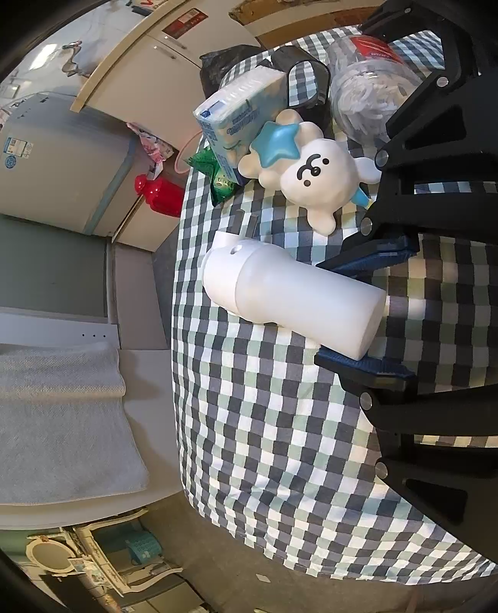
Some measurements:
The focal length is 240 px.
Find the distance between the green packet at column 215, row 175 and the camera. 15.8 cm
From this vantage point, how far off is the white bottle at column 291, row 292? 9.9 cm
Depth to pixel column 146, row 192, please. 73.6 cm
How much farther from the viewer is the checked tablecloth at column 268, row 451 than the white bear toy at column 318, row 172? 3.4 cm
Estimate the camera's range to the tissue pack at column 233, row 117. 7.8 cm
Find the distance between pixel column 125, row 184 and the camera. 75.4 cm
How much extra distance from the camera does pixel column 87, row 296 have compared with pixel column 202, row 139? 62.8 cm
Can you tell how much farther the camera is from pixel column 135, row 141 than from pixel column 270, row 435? 57.8 cm
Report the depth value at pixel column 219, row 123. 7.8 cm
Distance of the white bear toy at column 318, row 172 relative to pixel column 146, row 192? 88.5 cm
